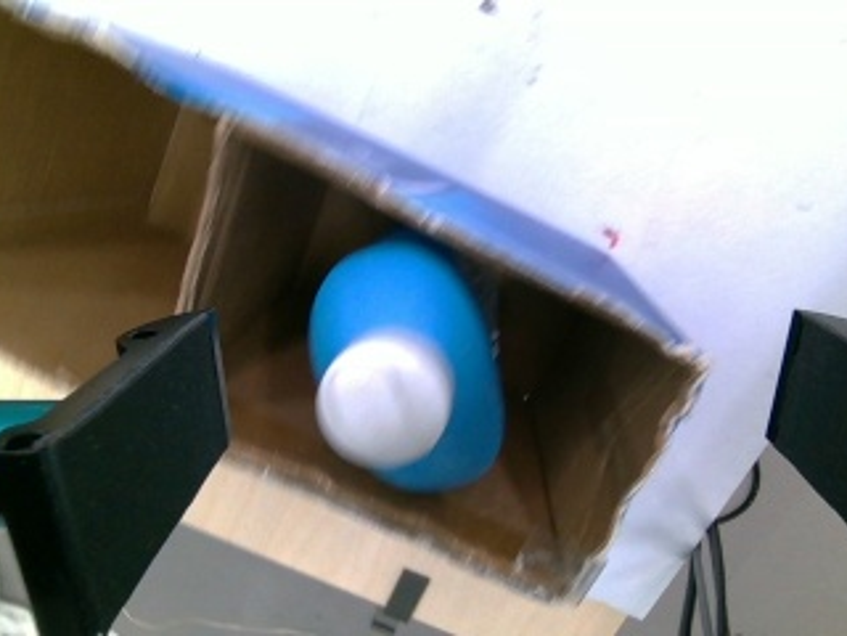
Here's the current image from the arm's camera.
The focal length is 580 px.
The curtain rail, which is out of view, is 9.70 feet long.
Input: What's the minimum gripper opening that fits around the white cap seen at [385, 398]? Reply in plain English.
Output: Around 1.2 inches across.
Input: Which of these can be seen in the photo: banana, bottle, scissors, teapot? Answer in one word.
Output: Bottle
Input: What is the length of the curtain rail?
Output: The curtain rail is 9.70 feet long.
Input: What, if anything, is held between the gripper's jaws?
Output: The gripper isn't holding anything; its jaws are open.
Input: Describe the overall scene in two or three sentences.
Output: A tilted view looks into an open cardboard box with compartments, one of which contains a blue object with a round white top. Black gripper jaws appear at the left and right edges. A white surface fills the upper right, and dark cables hang at the lower right.
